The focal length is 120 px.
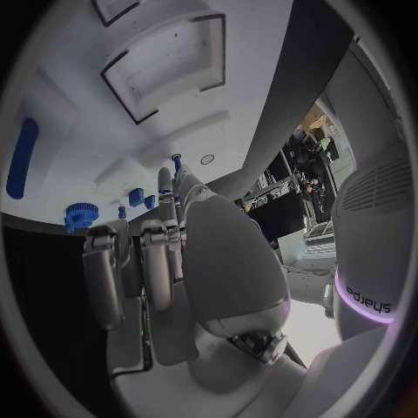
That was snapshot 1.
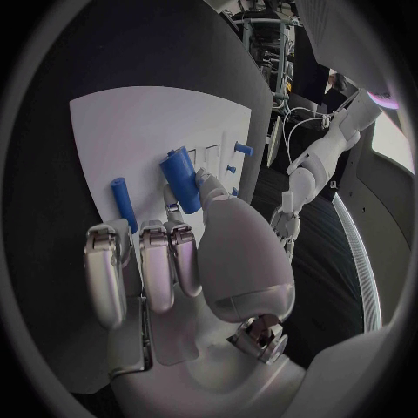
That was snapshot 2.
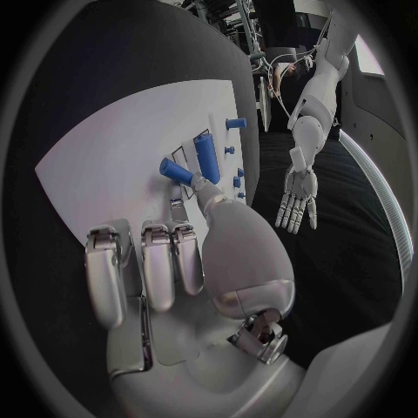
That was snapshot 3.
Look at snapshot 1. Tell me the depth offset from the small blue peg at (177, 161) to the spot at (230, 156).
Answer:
by 6.3 centimetres
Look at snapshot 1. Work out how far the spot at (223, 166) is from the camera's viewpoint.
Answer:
About 22.7 centimetres from the camera.
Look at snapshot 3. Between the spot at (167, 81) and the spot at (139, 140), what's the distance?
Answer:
Looks like 7.9 centimetres.
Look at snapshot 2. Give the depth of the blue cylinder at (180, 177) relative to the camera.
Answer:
Roughly 12.0 centimetres from the viewpoint.
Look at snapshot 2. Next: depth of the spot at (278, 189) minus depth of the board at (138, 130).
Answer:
It's 165.6 centimetres farther away.
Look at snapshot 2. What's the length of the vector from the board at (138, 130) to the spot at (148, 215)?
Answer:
Just about 8.5 centimetres.
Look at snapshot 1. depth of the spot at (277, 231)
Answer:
The depth is 119.0 centimetres.
